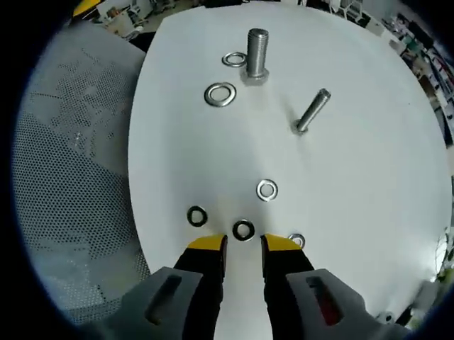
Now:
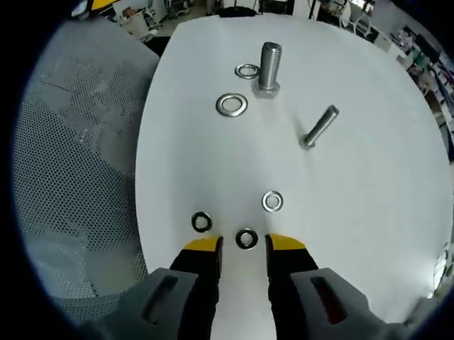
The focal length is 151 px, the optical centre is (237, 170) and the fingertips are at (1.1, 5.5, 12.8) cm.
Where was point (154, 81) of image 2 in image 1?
[142, 77]
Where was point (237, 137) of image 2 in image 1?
[228, 127]
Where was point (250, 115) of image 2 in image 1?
[239, 103]
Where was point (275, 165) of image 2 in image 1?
[268, 153]
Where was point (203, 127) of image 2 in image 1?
[192, 119]
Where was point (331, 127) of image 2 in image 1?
[323, 110]
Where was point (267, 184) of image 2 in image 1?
[261, 173]
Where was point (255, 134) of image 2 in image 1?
[245, 123]
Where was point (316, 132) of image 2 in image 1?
[309, 117]
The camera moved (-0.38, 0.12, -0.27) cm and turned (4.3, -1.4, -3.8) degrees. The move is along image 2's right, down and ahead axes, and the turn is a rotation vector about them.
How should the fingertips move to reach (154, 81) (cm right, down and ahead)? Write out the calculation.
Same point in image 1: (142, 77)
Lens distortion: too large to triangulate
Estimated depth ≈ 18.9 cm
Right of the camera ≈ -13.6 cm
Down from the camera ≈ -14.7 cm
From the fingertips = (right, down, depth) - fingertips = (-13.6, -14.7, 18.9) - (1.1, 5.5, 12.8) = (-14.7, -20.2, 6.1) cm
Would closing now pinch that exact spot? no
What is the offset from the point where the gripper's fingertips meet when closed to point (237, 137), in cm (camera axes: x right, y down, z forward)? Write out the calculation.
Same point in image 1: (228, 127)
Lens distortion: small
Without the rotation = (228, 127) rotated by (-4.3, 1.4, 3.8) degrees = (234, 139)
Shift in x = 234 - 237 = -3 px, too small to triangulate
Estimated depth ≈ 15.1 cm
Right of the camera = (x - centre x) * depth / focal length = (237 - 237) * 15.1 / 151 = 0.0 cm
Down from the camera = (y - centre y) * depth / focal length = (137 - 170) * 15.1 / 151 = -3.3 cm
From the fingertips = (right, down, depth) - fingertips = (0.0, -3.3, 15.1) - (1.1, 5.5, 12.8) = (-1.1, -8.8, 2.3) cm
Would closing now pinch that exact spot? no
